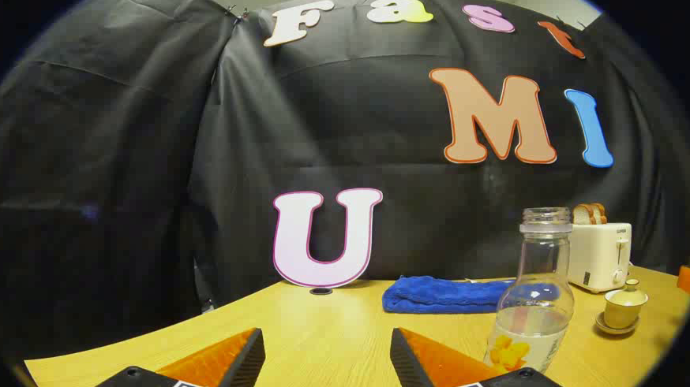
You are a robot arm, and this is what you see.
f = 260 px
Input: depth of the surface at (178, 99)
Output: approx. 64 cm
Input: Please tell me the depth of the surface at (483, 97) as seen from the camera.
Output: approx. 59 cm
Input: If I drew a straight line from the surface at (488, 60) to the surface at (178, 99), how long would it be?
Output: approx. 100 cm
Input: I wonder if the surface at (497, 355) is further away from the camera than the surface at (441, 303). Yes or no?
Output: no
